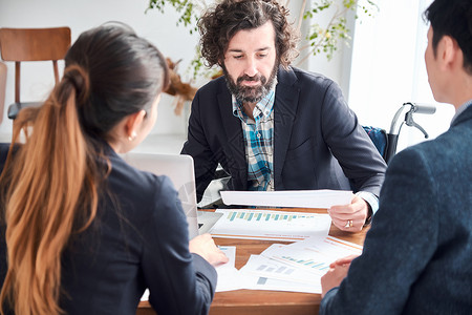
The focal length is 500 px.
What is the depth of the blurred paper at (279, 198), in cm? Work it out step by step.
Opposite edges: (221, 199), (352, 199)
Physical size ≈ 33.9 cm
Apparent size = 352 − 221 = 131 px
Distance from the camera = focal length × physical size ÷ apparent size = 500 × 33.9 ÷ 131 = 129.4 cm
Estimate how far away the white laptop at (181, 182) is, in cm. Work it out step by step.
Opposite edges: (141, 152), (208, 232)
Physical size ≈ 25.0 cm
Apparent size = √((208 − 141)² + (232 − 152)²) = 104 px
Distance from the camera = focal length × physical size ÷ apparent size = 500 × 25.0 ÷ 104 = 120.2 cm
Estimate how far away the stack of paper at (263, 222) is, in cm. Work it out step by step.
Opposite edges: (215, 222), (330, 229)
Physical size ≈ 33.3 cm
Apparent size = √((330 − 215)² + (229 − 222)²) = 115 px
Distance from the camera = focal length × physical size ÷ apparent size = 500 × 33.3 ÷ 115 = 144.8 cm
